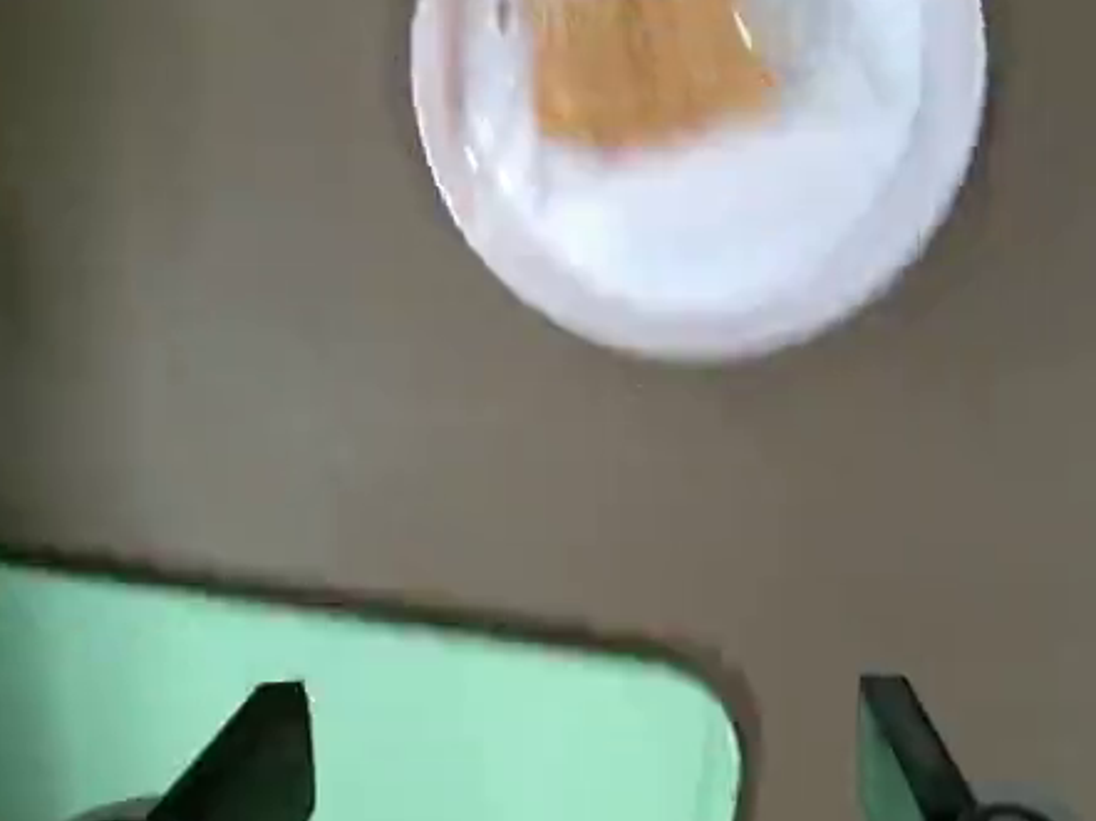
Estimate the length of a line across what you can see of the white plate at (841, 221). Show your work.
Physical span: about 18.7 cm
Edges: (412, 60), (985, 60)
Span in the image = 985 - 412 = 573 px
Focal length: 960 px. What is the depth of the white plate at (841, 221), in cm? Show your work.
Depth = focal length * physical span / span in the image = 960 * 18.7 / 573 = 31.3 cm
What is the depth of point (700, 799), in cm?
36.2
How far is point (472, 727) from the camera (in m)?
0.367
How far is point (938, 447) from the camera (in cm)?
33.9
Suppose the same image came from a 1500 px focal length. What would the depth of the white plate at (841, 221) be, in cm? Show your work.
Depth = focal length * physical span / span in the image = 1500 * 18.7 / 573 = 49.0 cm
